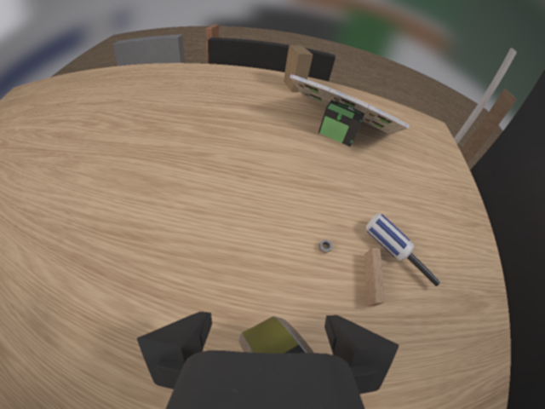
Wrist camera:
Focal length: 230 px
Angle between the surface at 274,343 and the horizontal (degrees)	38
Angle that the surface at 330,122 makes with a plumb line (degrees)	0
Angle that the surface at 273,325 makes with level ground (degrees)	59
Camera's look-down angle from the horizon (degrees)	56
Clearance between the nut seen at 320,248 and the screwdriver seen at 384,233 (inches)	1.8
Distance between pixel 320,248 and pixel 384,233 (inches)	2.9
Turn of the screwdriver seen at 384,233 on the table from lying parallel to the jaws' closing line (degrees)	45
